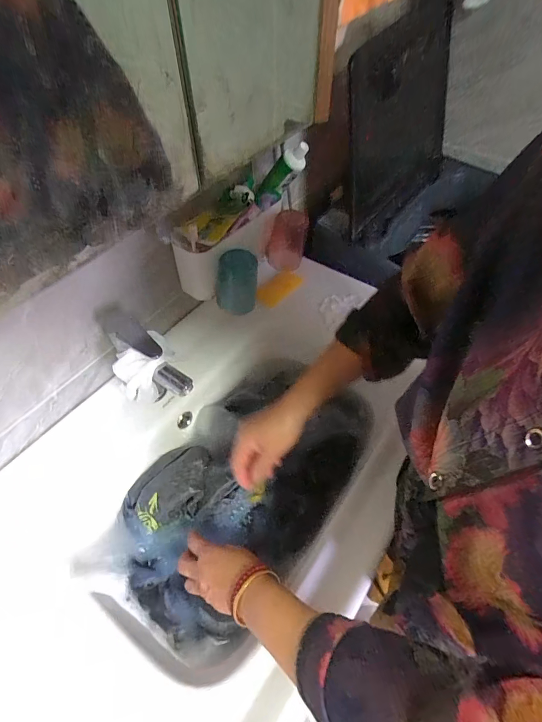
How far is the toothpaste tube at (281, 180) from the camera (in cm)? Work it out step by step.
Edges: (307, 144), (256, 206)
Actual size ≈ 12.2 cm
Size in pixels = sqrt((307 - 256)^2 + (206 - 144)^2) = 80 px
Focal length ≈ 370 px
Depth = focal length * actual size / size in pixels = 370 * 12.2 / 80 = 56.4 cm
